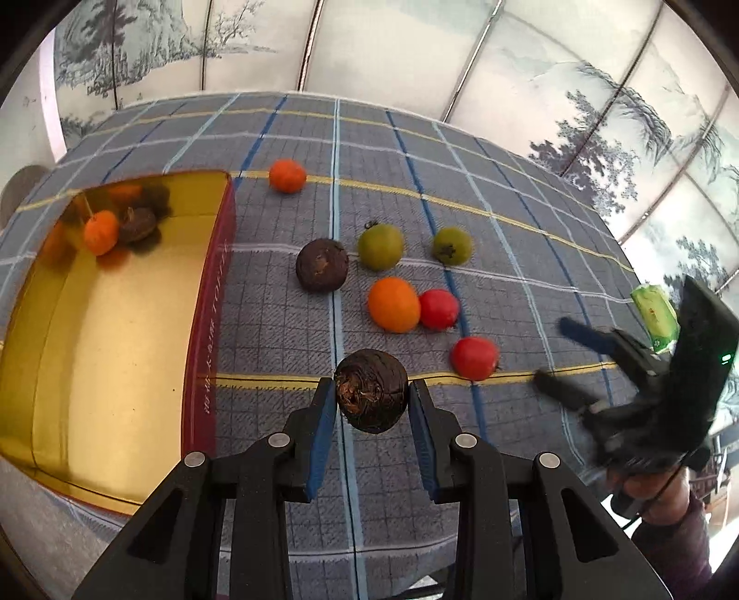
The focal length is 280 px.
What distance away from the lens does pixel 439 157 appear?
39.6cm

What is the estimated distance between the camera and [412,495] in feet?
0.483

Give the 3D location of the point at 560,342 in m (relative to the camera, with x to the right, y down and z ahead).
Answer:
(0.202, 0.032, 0.252)

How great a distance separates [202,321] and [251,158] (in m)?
0.248

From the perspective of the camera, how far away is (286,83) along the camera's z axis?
2.220ft

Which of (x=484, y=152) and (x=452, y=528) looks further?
(x=484, y=152)

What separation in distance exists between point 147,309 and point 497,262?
0.330 meters

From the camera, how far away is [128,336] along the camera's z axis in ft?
0.482

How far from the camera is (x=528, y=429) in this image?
0.190 meters

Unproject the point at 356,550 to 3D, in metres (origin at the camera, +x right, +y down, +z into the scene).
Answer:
(-0.008, 0.138, 0.121)

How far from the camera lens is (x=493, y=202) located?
1.195ft

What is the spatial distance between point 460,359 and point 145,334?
8.83 inches

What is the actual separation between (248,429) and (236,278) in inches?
4.32

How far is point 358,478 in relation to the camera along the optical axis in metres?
0.146

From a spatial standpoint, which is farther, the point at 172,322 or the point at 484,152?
the point at 484,152

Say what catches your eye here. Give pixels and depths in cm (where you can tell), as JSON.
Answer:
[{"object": "red fruit", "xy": [439, 308], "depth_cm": 19.9}, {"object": "gold tin", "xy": [116, 333]}, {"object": "dark brown fruit", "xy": [372, 396], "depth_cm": 10.4}, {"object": "plaid tablecloth", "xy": [508, 259], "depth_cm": 29.7}, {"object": "orange", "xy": [394, 303], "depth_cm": 18.6}, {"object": "lone tangerine", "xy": [287, 176], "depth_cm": 23.7}]

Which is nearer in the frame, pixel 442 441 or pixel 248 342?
pixel 442 441

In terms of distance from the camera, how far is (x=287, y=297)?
19.8 cm
